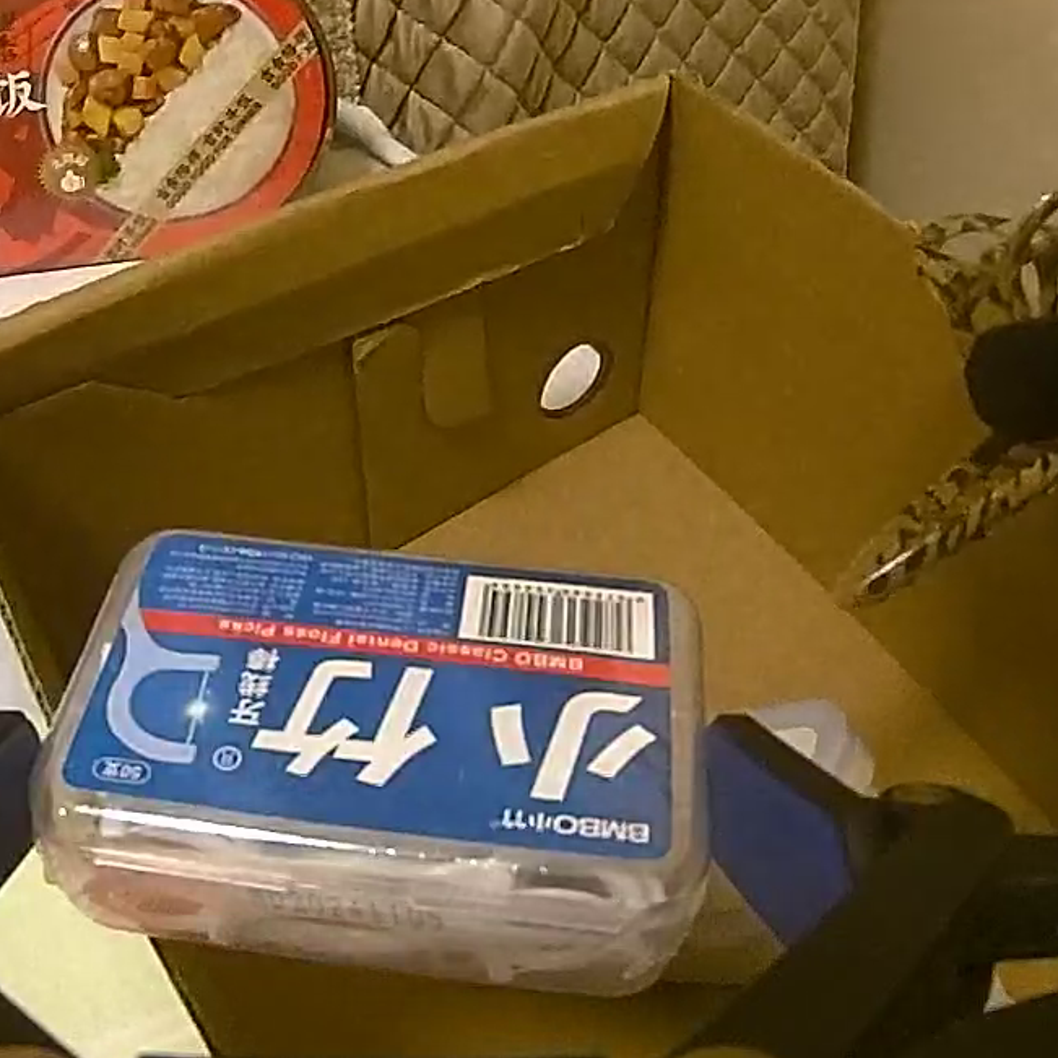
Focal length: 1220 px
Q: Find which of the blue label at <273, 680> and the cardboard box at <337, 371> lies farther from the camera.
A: cardboard box
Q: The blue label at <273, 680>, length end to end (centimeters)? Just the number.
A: 7.1
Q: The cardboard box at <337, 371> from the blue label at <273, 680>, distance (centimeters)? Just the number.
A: 17.0
